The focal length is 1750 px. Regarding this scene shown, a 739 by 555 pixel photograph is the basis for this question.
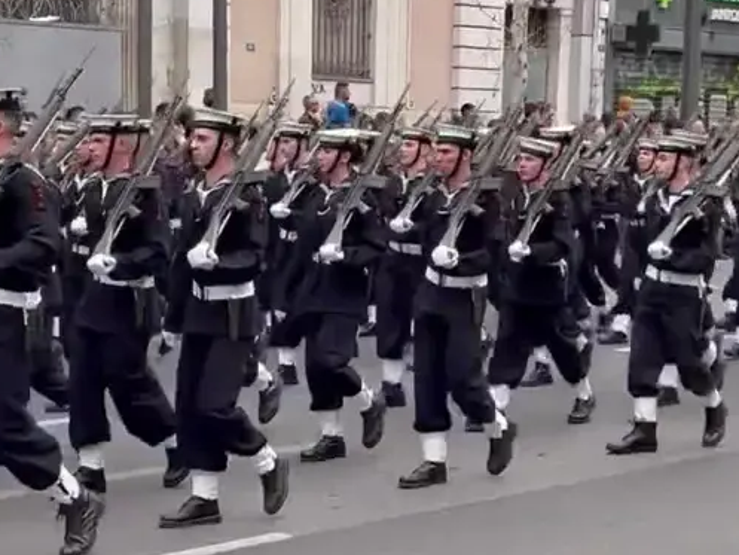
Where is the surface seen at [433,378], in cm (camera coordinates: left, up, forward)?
(-31, -49, 848)

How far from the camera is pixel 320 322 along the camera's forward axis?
9.38 metres

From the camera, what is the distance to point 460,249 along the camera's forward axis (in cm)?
860

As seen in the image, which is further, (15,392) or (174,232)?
(174,232)

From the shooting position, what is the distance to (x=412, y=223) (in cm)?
945

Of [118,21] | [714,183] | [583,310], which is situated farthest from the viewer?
[118,21]

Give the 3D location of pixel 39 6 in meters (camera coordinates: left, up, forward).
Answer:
(4.26, 3.50, 22.65)

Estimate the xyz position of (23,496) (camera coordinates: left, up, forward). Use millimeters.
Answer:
(1625, -1025, 8236)

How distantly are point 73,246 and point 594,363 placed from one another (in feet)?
15.6

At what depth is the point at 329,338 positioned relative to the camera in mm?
9244

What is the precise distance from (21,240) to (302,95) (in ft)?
62.5

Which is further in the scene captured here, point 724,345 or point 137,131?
point 724,345

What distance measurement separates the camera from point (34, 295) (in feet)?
22.3

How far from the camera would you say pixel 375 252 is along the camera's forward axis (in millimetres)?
9408

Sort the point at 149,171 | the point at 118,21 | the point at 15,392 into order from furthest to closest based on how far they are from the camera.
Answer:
the point at 118,21 > the point at 149,171 > the point at 15,392

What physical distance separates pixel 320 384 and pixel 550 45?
2282 centimetres

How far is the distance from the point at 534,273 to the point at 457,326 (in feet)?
4.99

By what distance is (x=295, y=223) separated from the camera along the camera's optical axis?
1096 cm

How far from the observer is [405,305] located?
10.6m

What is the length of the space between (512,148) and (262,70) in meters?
16.5

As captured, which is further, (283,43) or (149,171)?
(283,43)

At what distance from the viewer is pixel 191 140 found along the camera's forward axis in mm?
8132

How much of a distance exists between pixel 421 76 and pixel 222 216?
68.9 feet
